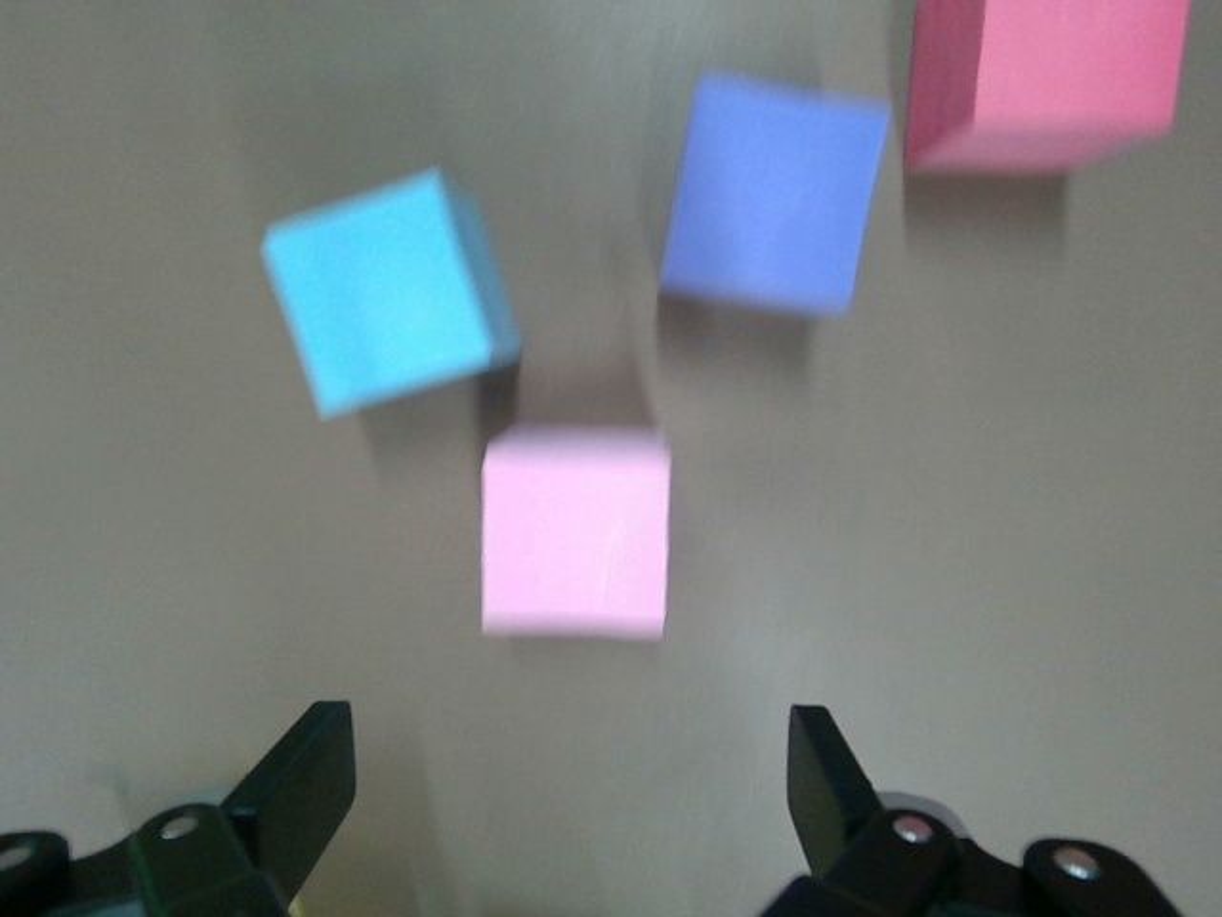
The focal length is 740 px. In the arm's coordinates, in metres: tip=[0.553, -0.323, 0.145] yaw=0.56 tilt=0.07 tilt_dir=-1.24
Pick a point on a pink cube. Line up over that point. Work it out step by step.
Pink cube: pixel (571, 532)
Where the gripper would land: (591, 606)
Offset right in the image ≈ -0.006 m
Offset up in the image ≈ 0.026 m
Image right, in the arm's axes = (cos(yaw), sin(yaw)) = (cos(0.56), sin(0.56)) = (0.847, 0.531)
Image up, in the arm's axes = (-sin(yaw), cos(yaw)) = (-0.531, 0.847)
Move = offset right * image right + offset up * image up = -0.006 * (0.847, 0.531) + 0.026 * (-0.531, 0.847) = (-0.019, 0.019) m
Goal = tip + move = (0.553, -0.323) + (-0.019, 0.019) = (0.534, -0.304) m
Length of the move = sqrt((-0.019)^2 + 0.019^2) = 0.027 m
Already lined up (within 0.02 m)? 0.027 >= 0.02, so no
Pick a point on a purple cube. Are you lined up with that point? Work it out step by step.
Purple cube: pixel (776, 193)
Where the gripper would land: (591, 606)
Offset right in the image ≈ 0.061 m
Offset up in the image ≈ 0.133 m
Image right, in the arm's axes = (cos(yaw), sin(yaw)) = (cos(0.56), sin(0.56)) = (0.847, 0.531)
Image up, in the arm's axes = (-sin(yaw), cos(yaw)) = (-0.531, 0.847)
Move = offset right * image right + offset up * image up = 0.061 * (0.847, 0.531) + 0.133 * (-0.531, 0.847) = (-0.019, 0.145) m
Goal = tip + move = (0.553, -0.323) + (-0.019, 0.145) = (0.534, -0.178) m
Length of the move = sqrt((-0.019)^2 + 0.145^2) = 0.146 m
Lined up (within 0.02 m)? 0.146 >= 0.02, so no
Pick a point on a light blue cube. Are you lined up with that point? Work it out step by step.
Light blue cube: pixel (388, 287)
Where the gripper would land: (591, 606)
Offset right in the image ≈ -0.062 m
Offset up in the image ≈ 0.108 m
Image right, in the arm's axes = (cos(yaw), sin(yaw)) = (cos(0.56), sin(0.56)) = (0.847, 0.531)
Image up, in the arm's axes = (-sin(yaw), cos(yaw)) = (-0.531, 0.847)
Move = offset right * image right + offset up * image up = -0.062 * (0.847, 0.531) + 0.108 * (-0.531, 0.847) = (-0.110, 0.059) m
Goal = tip + move = (0.553, -0.323) + (-0.110, 0.059) = (0.443, -0.264) m
Length of the move = sqrt((-0.110)^2 + 0.059^2) = 0.125 m
Lined up (within 0.02 m)? 0.125 >= 0.02, so no
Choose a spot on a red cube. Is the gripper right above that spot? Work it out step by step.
Red cube: pixel (1041, 75)
Where the gripper would land: (591, 606)
Offset right in the image ≈ 0.140 m
Offset up in the image ≈ 0.166 m
Image right, in the arm's axes = (cos(yaw), sin(yaw)) = (cos(0.56), sin(0.56)) = (0.847, 0.531)
Image up, in the arm's axes = (-sin(yaw), cos(yaw)) = (-0.531, 0.847)
Move = offset right * image right + offset up * image up = 0.140 * (0.847, 0.531) + 0.166 * (-0.531, 0.847) = (0.030, 0.215) m
Goal = tip + move = (0.553, -0.323) + (0.030, 0.215) = (0.583, -0.108) m
Length of the move = sqrt(0.030^2 + 0.215^2) = 0.217 m
Lined up (within 0.02 m)? 0.217 >= 0.02, so no
